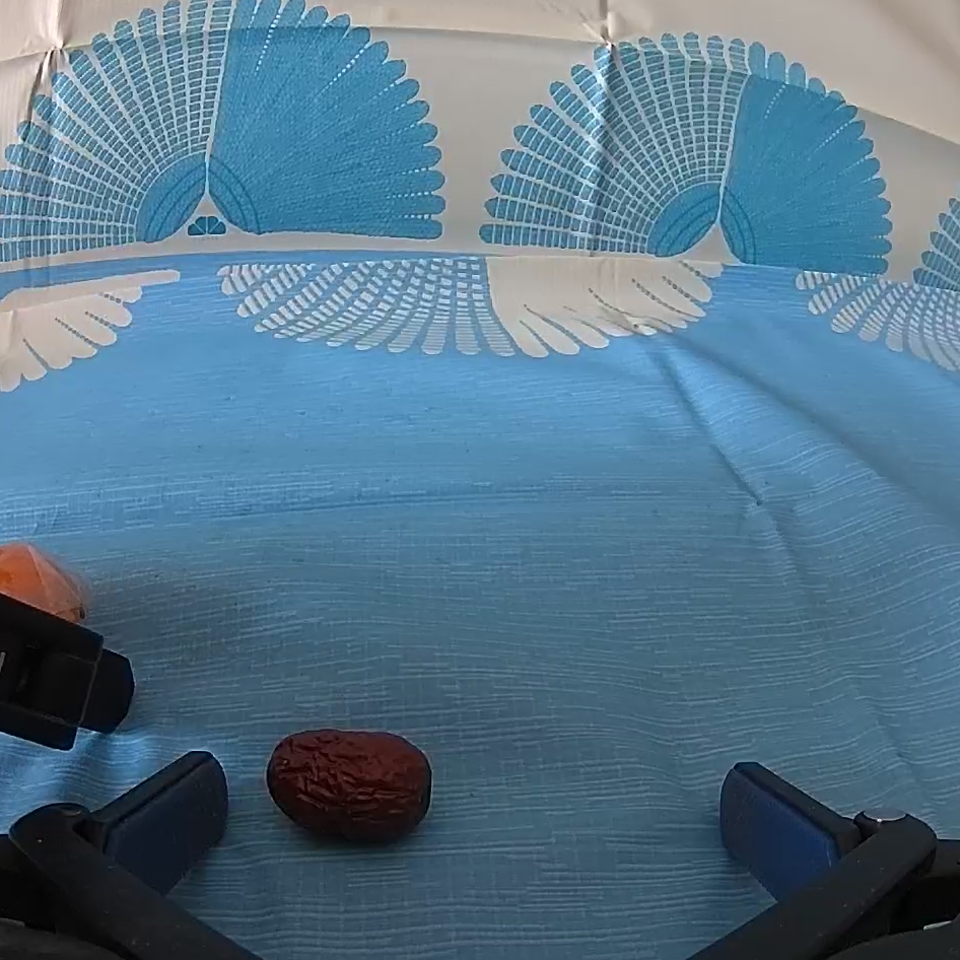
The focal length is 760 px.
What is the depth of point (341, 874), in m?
0.129
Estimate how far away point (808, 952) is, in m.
0.062
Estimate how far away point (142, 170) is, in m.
0.346
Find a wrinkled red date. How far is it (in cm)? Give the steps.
Location: (343, 785)
Opposite edges: (345, 839), (351, 732)
Size in the image = sqrt((351 - 345)^2 + (839 - 732)^2) = 107 px
Actual size: about 2.0 cm
Depth = focal length * actual size / size in the image = 760 * 2.0 / 107 = 14.2 cm
